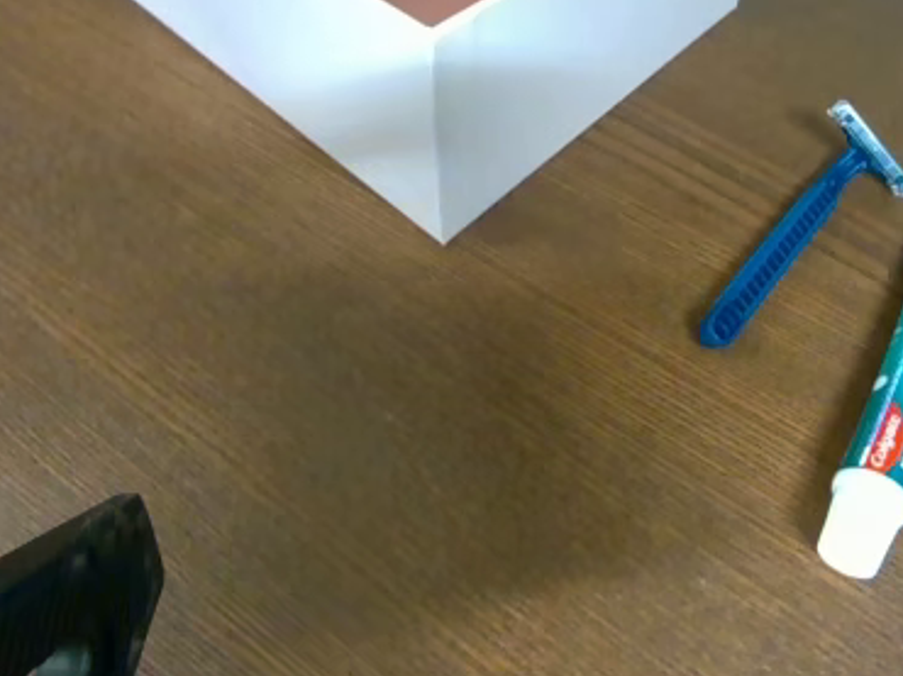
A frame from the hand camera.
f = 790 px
### How far to the left or right of where the gripper is pointing is the razor at column 867, row 157?
Right: 13 centimeters.

### Forward gap along the gripper's pointing direction between gripper tips and the razor at column 867, row 157?
22 centimeters.

